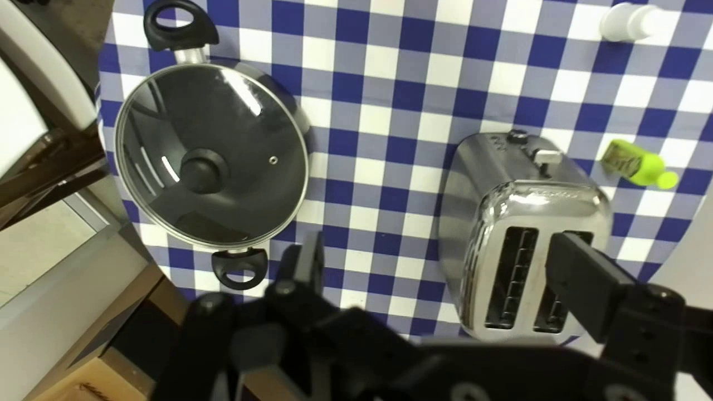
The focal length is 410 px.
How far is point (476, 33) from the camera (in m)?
0.530
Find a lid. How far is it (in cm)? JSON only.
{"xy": [211, 151], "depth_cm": 47.9}
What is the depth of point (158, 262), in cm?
69.6
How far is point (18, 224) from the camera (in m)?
1.513
